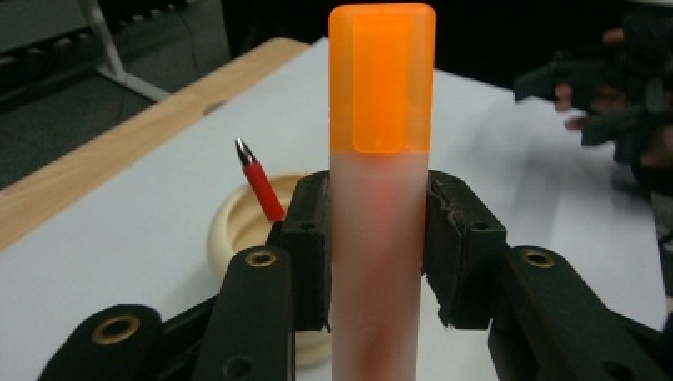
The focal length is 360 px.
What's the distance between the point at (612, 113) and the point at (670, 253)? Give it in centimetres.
It comes to 122.3 cm.
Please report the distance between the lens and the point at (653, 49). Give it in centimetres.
Somewhere near 29.4 cm.
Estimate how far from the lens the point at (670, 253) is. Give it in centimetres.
It's 111.6 cm away.
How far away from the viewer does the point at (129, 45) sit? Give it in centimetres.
Approximately 193.7 cm.
